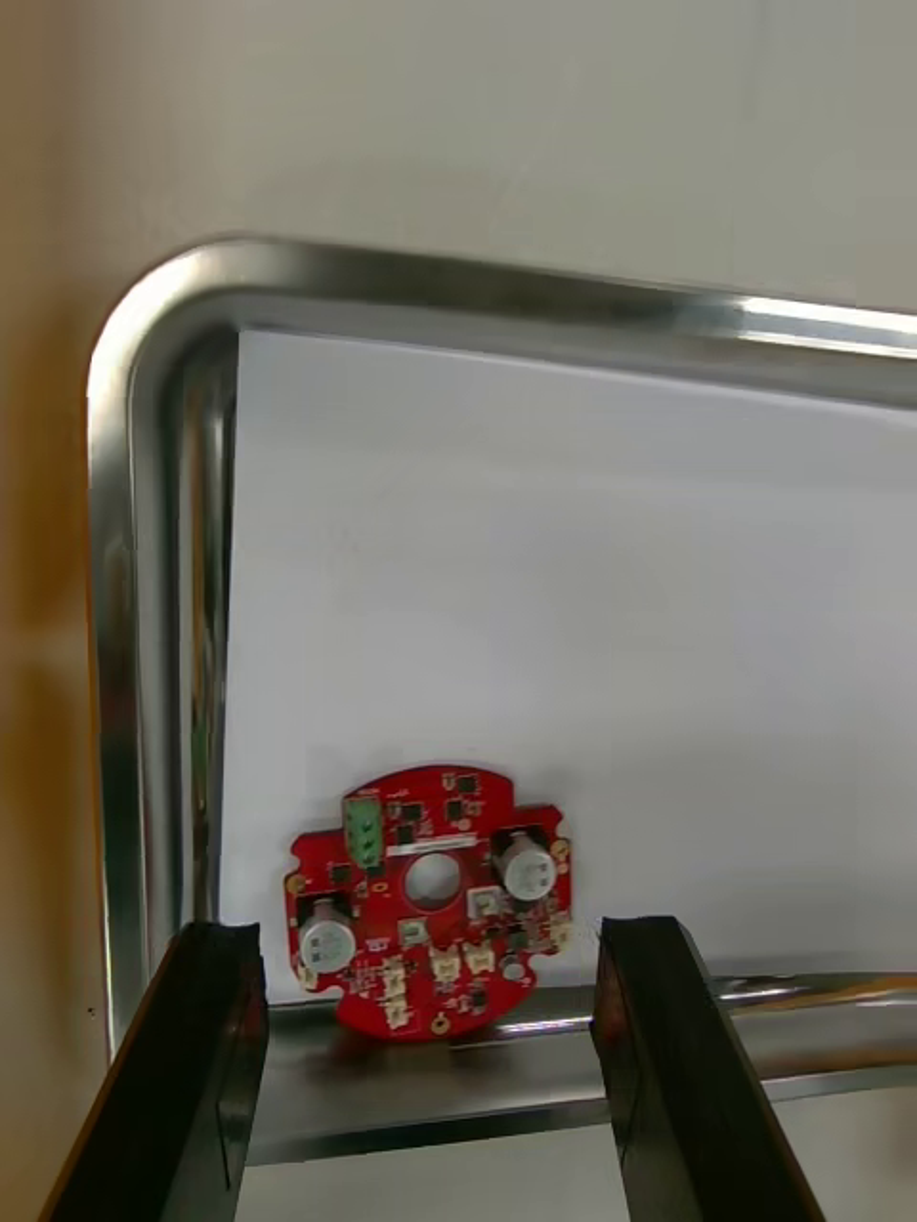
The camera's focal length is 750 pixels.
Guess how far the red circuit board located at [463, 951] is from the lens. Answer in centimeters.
24.0 cm from the camera.
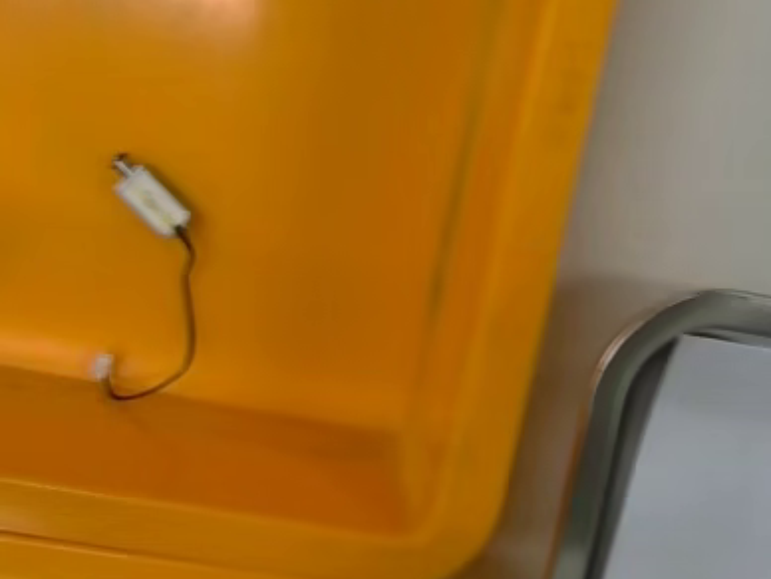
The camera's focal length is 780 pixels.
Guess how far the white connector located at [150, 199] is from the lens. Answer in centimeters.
23.0 cm from the camera.
